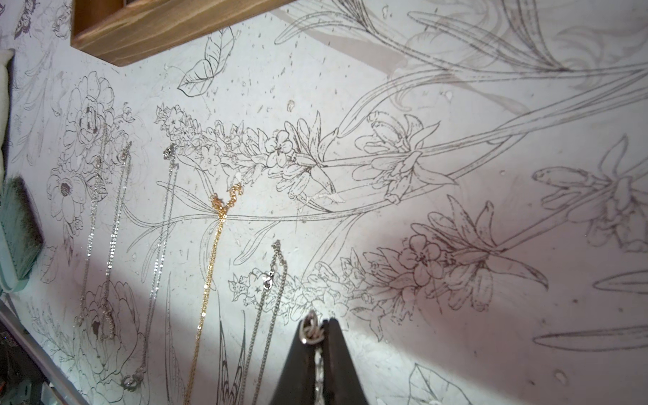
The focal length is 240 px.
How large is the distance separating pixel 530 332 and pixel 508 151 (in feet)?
0.23

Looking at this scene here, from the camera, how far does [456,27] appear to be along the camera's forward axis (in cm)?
11.5

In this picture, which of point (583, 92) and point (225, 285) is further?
point (225, 285)

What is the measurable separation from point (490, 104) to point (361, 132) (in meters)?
0.06

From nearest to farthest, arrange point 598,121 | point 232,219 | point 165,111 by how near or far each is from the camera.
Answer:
point 598,121, point 232,219, point 165,111

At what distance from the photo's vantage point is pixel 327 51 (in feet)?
0.46

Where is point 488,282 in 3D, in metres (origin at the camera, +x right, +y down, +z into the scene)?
(0.072, 0.033, 0.109)

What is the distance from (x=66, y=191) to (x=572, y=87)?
1.425 ft

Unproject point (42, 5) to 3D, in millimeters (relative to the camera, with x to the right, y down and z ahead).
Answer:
(-385, -250, 310)

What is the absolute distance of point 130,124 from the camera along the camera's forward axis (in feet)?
0.72

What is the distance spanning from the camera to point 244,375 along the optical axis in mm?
162

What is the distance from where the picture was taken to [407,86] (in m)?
0.12

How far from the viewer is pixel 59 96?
0.28 m

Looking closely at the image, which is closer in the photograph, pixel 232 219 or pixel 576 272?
pixel 576 272

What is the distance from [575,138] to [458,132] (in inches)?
1.62

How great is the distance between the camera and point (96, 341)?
0.24 meters

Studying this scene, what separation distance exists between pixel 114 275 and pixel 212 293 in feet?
0.43

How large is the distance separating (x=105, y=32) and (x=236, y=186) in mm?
152

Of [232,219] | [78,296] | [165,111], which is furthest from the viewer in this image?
[78,296]

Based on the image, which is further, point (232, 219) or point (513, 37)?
point (232, 219)

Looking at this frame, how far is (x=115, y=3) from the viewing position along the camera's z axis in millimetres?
213

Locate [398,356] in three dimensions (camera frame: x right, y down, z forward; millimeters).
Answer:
(37, 72, 123)

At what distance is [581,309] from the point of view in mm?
97
